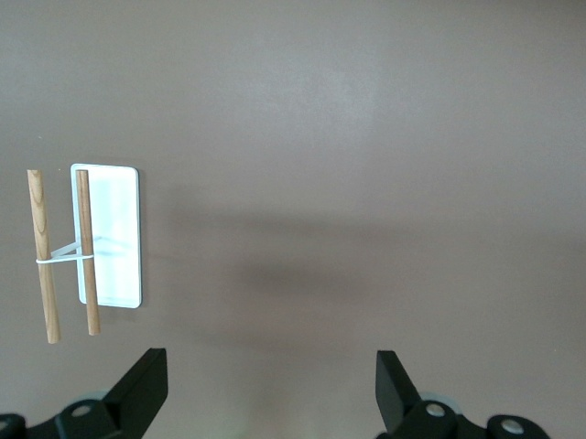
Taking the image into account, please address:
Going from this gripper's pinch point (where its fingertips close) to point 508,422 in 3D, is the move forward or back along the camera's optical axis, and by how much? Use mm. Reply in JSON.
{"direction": "back", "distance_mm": 68}

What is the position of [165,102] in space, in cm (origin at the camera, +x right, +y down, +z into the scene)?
(-19.7, -18.2, 53.2)

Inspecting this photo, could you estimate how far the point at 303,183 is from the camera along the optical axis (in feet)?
1.80

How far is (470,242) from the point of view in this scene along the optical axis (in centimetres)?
55.7

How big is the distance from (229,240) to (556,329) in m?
0.56

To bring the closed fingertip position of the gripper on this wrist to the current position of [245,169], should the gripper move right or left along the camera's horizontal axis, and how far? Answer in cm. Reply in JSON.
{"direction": "left", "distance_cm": 6.7}

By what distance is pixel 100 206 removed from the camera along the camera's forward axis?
1.863ft

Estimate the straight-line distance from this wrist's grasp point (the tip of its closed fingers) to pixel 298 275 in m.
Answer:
0.42

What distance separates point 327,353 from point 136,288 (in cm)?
34.3

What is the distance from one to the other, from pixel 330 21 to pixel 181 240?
0.40 meters

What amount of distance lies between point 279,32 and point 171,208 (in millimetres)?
312

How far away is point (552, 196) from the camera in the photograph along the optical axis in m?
0.54

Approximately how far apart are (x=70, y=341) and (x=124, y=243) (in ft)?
0.74

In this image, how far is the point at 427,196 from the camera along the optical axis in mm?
545

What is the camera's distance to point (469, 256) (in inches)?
22.14

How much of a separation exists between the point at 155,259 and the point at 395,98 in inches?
17.94

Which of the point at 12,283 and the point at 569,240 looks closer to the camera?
the point at 569,240

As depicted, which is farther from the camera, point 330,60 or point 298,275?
point 298,275

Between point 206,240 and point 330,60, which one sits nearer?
point 330,60

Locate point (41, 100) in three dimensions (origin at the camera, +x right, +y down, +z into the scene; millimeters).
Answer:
(-391, -190, 541)

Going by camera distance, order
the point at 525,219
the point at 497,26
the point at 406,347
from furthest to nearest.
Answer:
the point at 406,347 > the point at 525,219 > the point at 497,26

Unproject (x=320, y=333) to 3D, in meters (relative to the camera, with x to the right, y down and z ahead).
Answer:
(0.041, 0.188, 0.605)

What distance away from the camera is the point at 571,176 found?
1.730 ft

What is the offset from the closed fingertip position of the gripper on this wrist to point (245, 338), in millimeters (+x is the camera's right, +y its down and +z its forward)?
(-76, 138, 450)

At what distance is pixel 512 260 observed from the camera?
0.56 m

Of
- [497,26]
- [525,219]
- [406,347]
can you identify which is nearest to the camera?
[497,26]

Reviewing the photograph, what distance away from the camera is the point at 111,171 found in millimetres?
554
